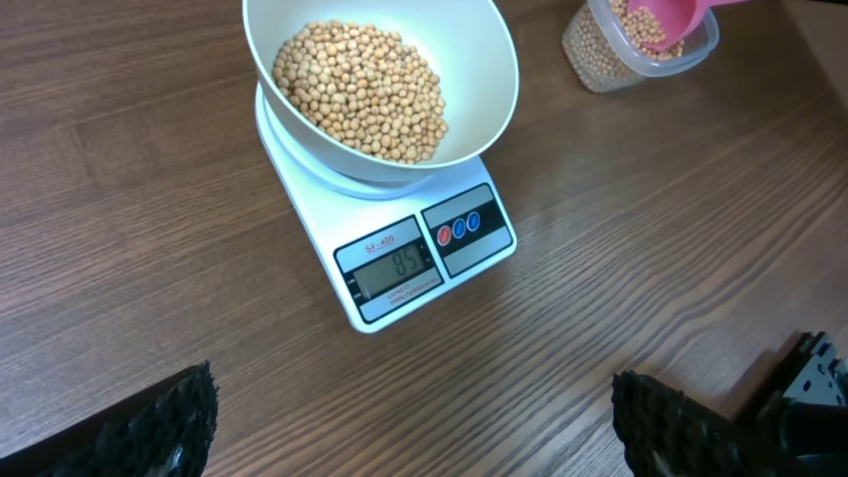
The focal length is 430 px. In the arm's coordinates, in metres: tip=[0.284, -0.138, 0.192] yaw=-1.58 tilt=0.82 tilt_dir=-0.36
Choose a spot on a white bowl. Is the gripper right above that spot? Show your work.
White bowl: at (457, 32)
Where the gripper would land: (313, 377)
Offset right in the picture ≈ 0.073 m
Offset up in the picture ≈ 0.237 m
Picture right, in the arm's axes = (cos(yaw), sin(yaw)) = (cos(-1.58), sin(-1.58)) = (-0.009, -1.000)
Picture up, in the arm's axes = (-sin(yaw), cos(yaw)) = (1.000, -0.009)
Move = offset right * picture right + offset up * picture up = 0.073 * (-0.009, -1.000) + 0.237 * (1.000, -0.009) = (0.236, -0.075) m
New position = tip + move = (0.284, -0.138) + (0.236, -0.075) = (0.520, -0.213) m
Distance to move = sqrt(0.236^2 + (-0.075)^2) = 0.248 m
Lined up (within 0.02 m)? 0.248 >= 0.02, so no
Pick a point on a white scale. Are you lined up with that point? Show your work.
White scale: at (407, 237)
Where the gripper would land: (313, 377)
Offset right in the picture ≈ 0.055 m
Offset up in the picture ≈ 0.096 m
Picture right, in the arm's axes = (cos(yaw), sin(yaw)) = (cos(-1.58), sin(-1.58)) = (-0.009, -1.000)
Picture up, in the arm's axes = (-sin(yaw), cos(yaw)) = (1.000, -0.009)
Move = offset right * picture right + offset up * picture up = 0.055 * (-0.009, -1.000) + 0.096 * (1.000, -0.009) = (0.096, -0.056) m
New position = tip + move = (0.284, -0.138) + (0.096, -0.056) = (0.380, -0.194) m
Distance to move = sqrt(0.096^2 + (-0.056)^2) = 0.111 m
Lined up (within 0.02 m)? 0.111 >= 0.02, so no
